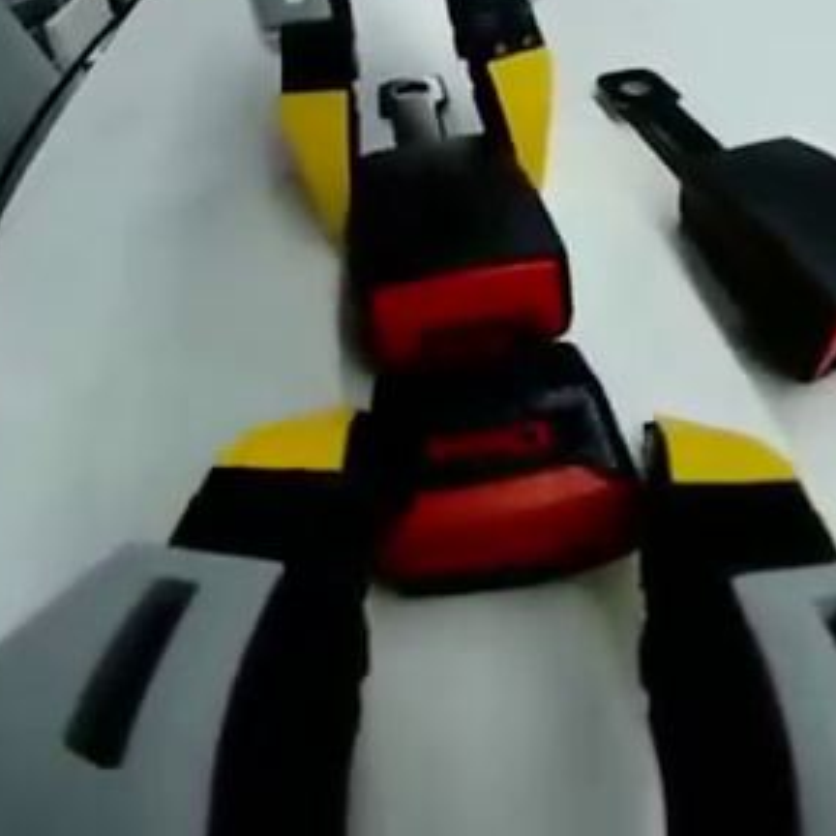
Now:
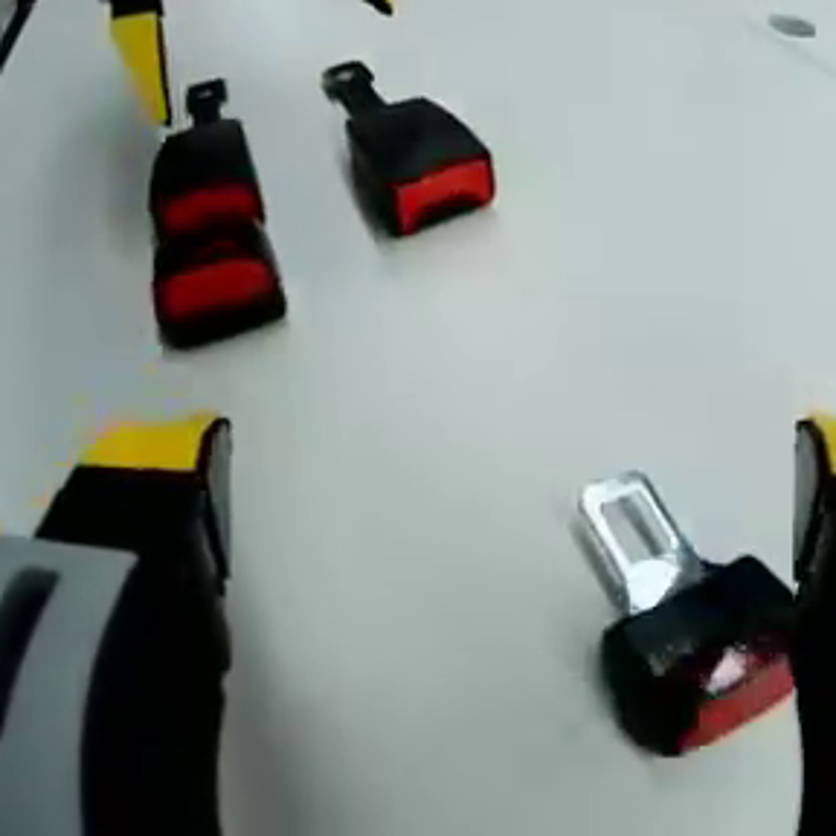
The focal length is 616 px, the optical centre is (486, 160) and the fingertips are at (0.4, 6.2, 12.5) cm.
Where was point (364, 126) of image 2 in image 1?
[721, 181]
